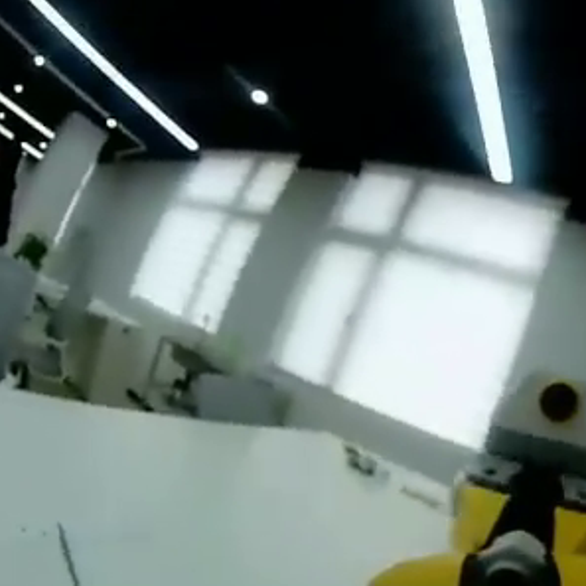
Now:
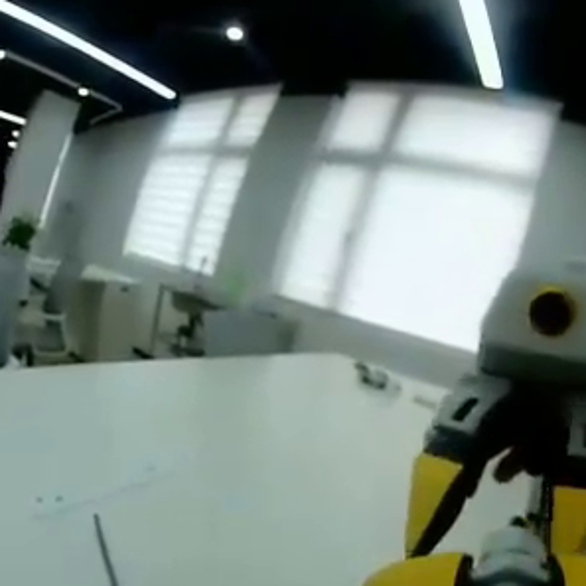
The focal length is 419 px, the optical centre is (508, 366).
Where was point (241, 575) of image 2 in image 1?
out of view
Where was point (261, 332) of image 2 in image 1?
[255, 401]
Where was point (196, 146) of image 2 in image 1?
[212, 203]
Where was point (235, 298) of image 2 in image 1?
[234, 363]
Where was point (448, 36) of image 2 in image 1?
[462, 126]
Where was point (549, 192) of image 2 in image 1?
[550, 290]
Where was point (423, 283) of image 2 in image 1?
[419, 372]
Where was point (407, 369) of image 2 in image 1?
[397, 457]
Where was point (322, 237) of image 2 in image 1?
[325, 315]
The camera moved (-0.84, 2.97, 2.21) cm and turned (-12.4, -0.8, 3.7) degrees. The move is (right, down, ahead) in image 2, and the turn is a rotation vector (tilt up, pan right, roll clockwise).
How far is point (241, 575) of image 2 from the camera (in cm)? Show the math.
Match in image 1: out of view, so can't triangulate
Estimated depth: about 38.0 cm
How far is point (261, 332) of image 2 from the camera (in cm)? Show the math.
Match in image 1: (255, 401)
Lens distortion: too large to triangulate
Estimated depth: about 168.7 cm
